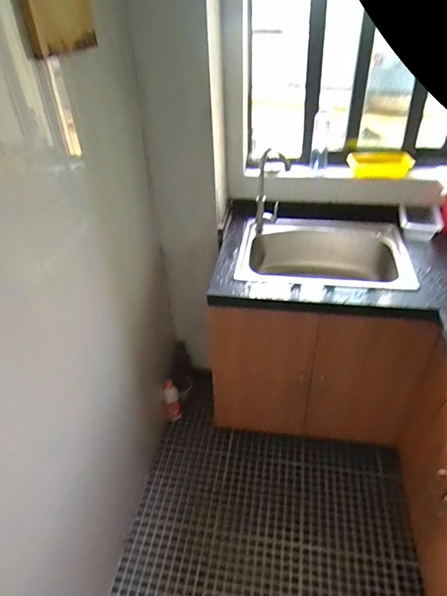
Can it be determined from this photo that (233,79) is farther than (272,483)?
No

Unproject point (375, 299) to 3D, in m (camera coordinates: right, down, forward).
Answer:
(0.421, 0.005, 1.130)

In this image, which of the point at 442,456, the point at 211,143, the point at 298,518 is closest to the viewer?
the point at 442,456

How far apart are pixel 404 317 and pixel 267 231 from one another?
56.5 cm

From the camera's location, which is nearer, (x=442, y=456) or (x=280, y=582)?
(x=442, y=456)

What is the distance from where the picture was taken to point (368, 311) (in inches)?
45.44

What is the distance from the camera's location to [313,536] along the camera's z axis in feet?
4.472

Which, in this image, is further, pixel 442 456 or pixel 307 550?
pixel 307 550

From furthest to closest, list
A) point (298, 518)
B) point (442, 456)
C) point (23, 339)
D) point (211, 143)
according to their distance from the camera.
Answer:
point (298, 518)
point (211, 143)
point (442, 456)
point (23, 339)

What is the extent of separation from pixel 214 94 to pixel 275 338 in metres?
0.751

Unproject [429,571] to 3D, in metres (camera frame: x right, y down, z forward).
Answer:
(0.582, 0.771, 1.149)

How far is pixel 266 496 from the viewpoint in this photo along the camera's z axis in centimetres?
147.2

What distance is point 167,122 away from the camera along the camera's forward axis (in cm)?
117.4

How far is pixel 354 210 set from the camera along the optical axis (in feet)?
4.839

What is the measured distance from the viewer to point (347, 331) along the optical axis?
1216 mm

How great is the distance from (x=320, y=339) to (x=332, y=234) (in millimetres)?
415

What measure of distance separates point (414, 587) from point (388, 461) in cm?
38.9

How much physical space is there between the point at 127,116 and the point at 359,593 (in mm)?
1543

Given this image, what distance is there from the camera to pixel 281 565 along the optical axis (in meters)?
1.304

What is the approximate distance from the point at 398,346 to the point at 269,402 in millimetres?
512

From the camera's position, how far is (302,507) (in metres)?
1.440

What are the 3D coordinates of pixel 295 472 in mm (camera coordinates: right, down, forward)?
(273, 660, 1542)

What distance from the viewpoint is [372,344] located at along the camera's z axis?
4.058ft
